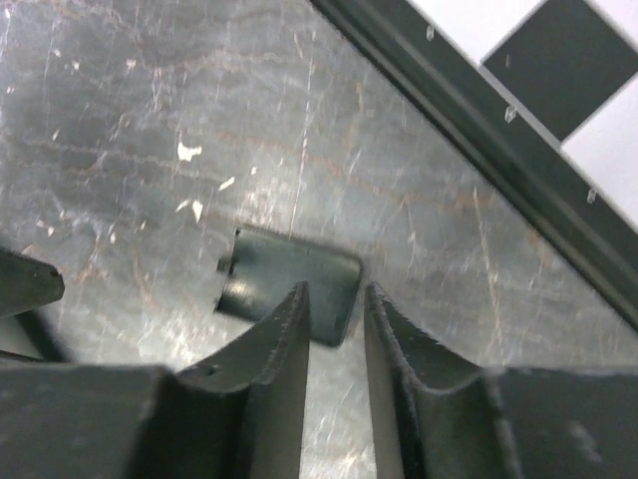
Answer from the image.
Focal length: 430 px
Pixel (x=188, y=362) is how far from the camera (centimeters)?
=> around 19.5 cm
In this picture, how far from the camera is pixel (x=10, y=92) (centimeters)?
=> around 20.3 cm
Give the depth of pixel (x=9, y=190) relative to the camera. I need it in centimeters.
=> around 20.6 cm
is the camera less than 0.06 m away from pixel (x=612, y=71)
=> no
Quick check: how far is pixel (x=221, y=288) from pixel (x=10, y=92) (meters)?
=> around 0.133 m
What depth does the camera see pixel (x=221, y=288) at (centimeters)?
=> around 19.0 cm
